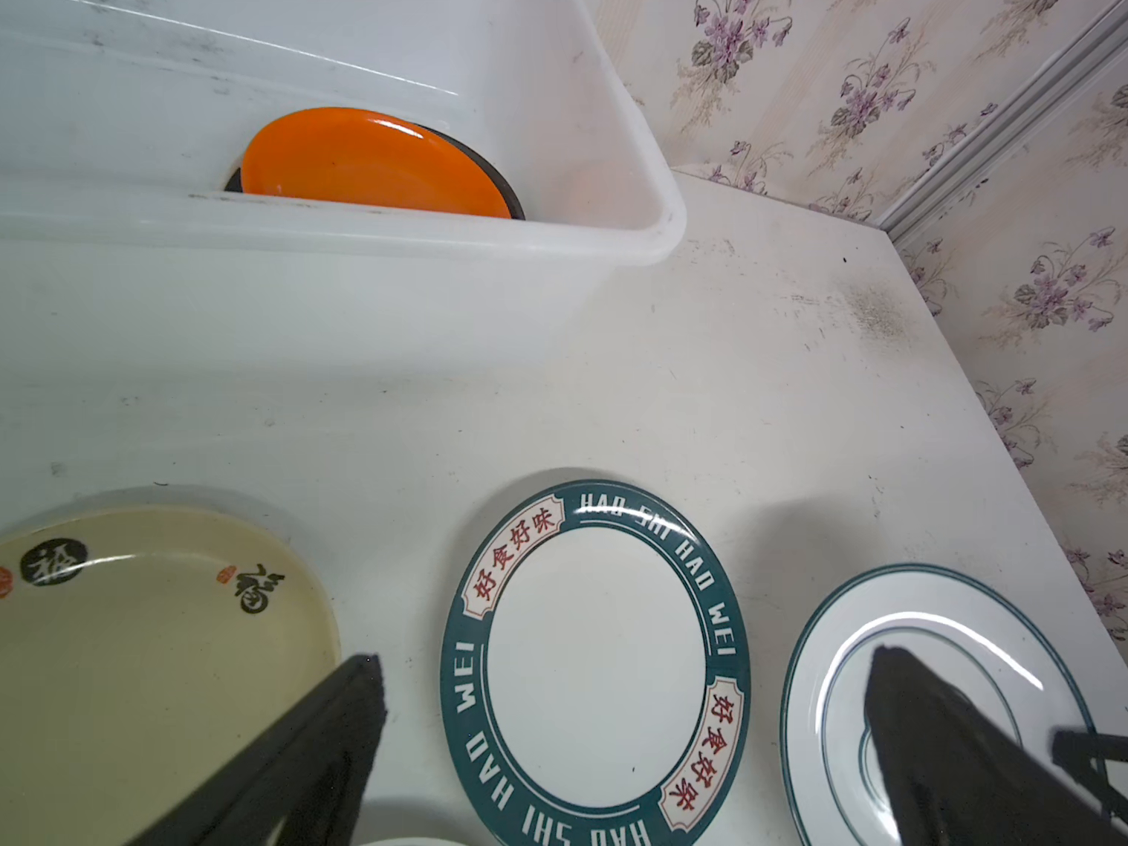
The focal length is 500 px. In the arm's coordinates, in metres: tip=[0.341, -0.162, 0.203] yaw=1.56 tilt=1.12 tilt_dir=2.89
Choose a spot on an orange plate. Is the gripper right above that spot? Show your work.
Orange plate: at (335, 154)
Spot straight below the gripper: (459, 725)
Gap right in the image ≈ -0.134 m
Gap up in the image ≈ 0.285 m
Image right, in the arm's axes = (cos(yaw), sin(yaw)) = (cos(1.56), sin(1.56)) = (0.011, 1.000)
Image up, in the arm's axes = (-sin(yaw), cos(yaw)) = (-1.000, 0.011)
Move = gap right · image right + gap up · image up = -0.134 · (0.011, 1.000) + 0.285 · (-1.000, 0.011) = (-0.286, -0.131) m
New position = tip + move = (0.341, -0.162) + (-0.286, -0.131) = (0.055, -0.293) m
Length of the move = √((-0.286)² + (-0.131)²) = 0.315 m
Lined up (within 0.02 m)? 0.315 ≥ 0.02, so no
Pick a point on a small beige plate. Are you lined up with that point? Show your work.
Small beige plate: at (127, 636)
Spot straight below the gripper: (459, 725)
Gap right in the image ≈ -0.132 m
Gap up in the image ≈ 0.026 m
Image right, in the arm's axes = (cos(yaw), sin(yaw)) = (cos(1.56), sin(1.56)) = (0.011, 1.000)
Image up, in the arm's axes = (-sin(yaw), cos(yaw)) = (-1.000, 0.011)
Move = gap right · image right + gap up · image up = -0.132 · (0.011, 1.000) + 0.026 · (-1.000, 0.011) = (-0.027, -0.132) m
New position = tip + move = (0.341, -0.162) + (-0.027, -0.132) = (0.314, -0.294) m
Length of the move = √((-0.027)² + (-0.132)²) = 0.135 m
Lined up (within 0.02 m)? 0.135 ≥ 0.02, so no
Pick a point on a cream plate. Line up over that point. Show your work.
Cream plate: at (924, 609)
Spot straight below the gripper: (459, 725)
Gap right in the image ≈ 0.252 m
Gap up in the image ≈ 0.056 m
Image right, in the arm's axes = (cos(yaw), sin(yaw)) = (cos(1.56), sin(1.56)) = (0.011, 1.000)
Image up, in the arm's axes = (-sin(yaw), cos(yaw)) = (-1.000, 0.011)
Move = gap right · image right + gap up · image up = 0.252 · (0.011, 1.000) + 0.056 · (-1.000, 0.011) = (-0.053, 0.253) m
New position = tip + move = (0.341, -0.162) + (-0.053, 0.253) = (0.288, 0.091) m
Length of the move = √((-0.053)² + 0.253²) = 0.258 m
Lined up before the move (within 0.02 m)? 0.258 ≥ 0.02, so no
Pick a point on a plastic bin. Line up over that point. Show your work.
Plastic bin: at (112, 70)
Spot straight below the gripper: (459, 725)
Gap right in the image ≈ -0.265 m
Gap up in the image ≈ 0.314 m
Image right, in the arm's axes = (cos(yaw), sin(yaw)) = (cos(1.56), sin(1.56)) = (0.011, 1.000)
Image up, in the arm's axes = (-sin(yaw), cos(yaw)) = (-1.000, 0.011)
Move = gap right · image right + gap up · image up = -0.265 · (0.011, 1.000) + 0.314 · (-1.000, 0.011) = (-0.317, -0.262) m
New position = tip + move = (0.341, -0.162) + (-0.317, -0.262) = (0.024, -0.424) m
Length of the move = √((-0.317)² + (-0.262)²) = 0.411 m
Lined up before the move (within 0.02 m)? 0.411 ≥ 0.02, so no
